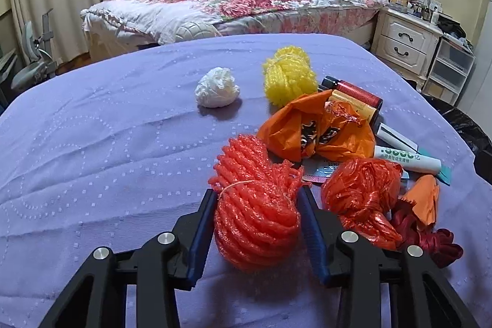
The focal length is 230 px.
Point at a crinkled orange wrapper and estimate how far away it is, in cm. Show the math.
Position in the image: (314, 124)
Endpoints: (316, 93), (316, 153)
Apparent size = 153 - 93 = 60 px
True size ≈ 4.5 cm
Depth = focal length × true size / apparent size = 230 × 4.5 / 60 = 17.2 cm
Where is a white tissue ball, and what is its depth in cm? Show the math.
Position in the image: (215, 90)
Endpoints: (196, 99), (234, 79)
Apparent size = √((234 - 196)² + (99 - 79)²) = 43 px
True size ≈ 4.2 cm
Depth = focal length × true size / apparent size = 230 × 4.2 / 43 = 22.5 cm
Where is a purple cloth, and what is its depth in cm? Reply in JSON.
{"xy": [102, 154], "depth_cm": 17.8}
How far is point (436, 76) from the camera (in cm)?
135.1
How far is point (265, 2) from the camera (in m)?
0.66
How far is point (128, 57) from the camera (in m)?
0.34
